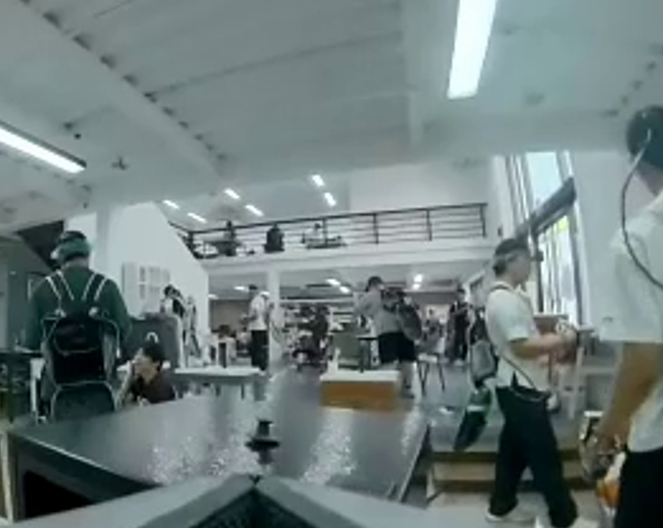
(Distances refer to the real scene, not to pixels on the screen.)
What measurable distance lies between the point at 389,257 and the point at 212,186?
2280 millimetres

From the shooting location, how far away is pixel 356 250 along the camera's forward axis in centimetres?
474.8

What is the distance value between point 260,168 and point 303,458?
3.468 metres

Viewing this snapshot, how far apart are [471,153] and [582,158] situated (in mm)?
1536

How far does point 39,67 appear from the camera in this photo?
1.888m

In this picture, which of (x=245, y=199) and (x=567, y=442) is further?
(x=245, y=199)

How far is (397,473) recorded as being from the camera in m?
0.270

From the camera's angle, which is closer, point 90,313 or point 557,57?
point 90,313

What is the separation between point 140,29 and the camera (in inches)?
71.99

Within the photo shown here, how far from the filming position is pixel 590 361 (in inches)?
121.97

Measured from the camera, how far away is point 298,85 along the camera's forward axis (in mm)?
2605

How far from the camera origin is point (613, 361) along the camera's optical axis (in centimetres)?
304.9

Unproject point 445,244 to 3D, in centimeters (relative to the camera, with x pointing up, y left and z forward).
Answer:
(23.7, -139.6, 472.2)

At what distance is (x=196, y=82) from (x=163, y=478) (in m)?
2.720

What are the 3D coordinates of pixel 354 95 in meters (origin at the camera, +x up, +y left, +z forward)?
(1.247, -0.193, 2.773)

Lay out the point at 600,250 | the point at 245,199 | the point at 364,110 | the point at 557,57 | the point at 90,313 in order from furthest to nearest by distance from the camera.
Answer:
1. the point at 245,199
2. the point at 600,250
3. the point at 364,110
4. the point at 557,57
5. the point at 90,313

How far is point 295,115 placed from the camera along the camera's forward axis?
3.003 metres

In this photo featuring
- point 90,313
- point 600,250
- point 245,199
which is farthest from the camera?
point 245,199

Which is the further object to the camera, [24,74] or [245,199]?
[245,199]

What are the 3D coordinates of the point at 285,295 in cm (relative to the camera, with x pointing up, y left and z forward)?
(-40.3, 57.5, 486.2)

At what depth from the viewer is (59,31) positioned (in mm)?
1640

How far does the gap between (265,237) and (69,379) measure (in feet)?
11.300

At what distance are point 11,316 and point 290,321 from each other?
12.538 feet
